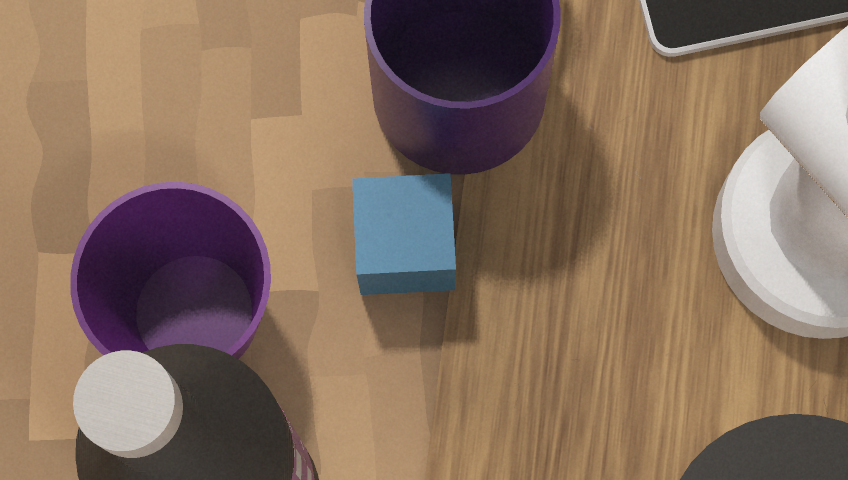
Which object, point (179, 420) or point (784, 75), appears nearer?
point (179, 420)

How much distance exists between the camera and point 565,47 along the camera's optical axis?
0.85m

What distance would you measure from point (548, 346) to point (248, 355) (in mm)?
142

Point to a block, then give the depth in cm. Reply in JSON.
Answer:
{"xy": [404, 234], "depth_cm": 77.9}

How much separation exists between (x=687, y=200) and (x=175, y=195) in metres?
0.25

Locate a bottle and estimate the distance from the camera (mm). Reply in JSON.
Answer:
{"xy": [182, 422], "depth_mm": 529}

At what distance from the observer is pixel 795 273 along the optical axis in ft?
2.57

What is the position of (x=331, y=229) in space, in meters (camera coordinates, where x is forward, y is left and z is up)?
(0.829, 0.045, 0.005)

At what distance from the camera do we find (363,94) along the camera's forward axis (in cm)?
84.5

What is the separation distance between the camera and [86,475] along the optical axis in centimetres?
60.5

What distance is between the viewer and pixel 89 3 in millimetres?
858

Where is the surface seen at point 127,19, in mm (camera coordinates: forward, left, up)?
(856, 148, 110)

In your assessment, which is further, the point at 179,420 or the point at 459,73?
the point at 459,73

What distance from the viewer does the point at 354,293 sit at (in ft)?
2.69

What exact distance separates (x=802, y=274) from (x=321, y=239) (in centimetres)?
22.7

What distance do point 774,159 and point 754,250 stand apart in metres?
0.04

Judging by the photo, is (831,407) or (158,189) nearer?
(158,189)

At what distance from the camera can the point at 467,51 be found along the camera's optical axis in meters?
0.84

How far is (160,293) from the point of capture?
818mm
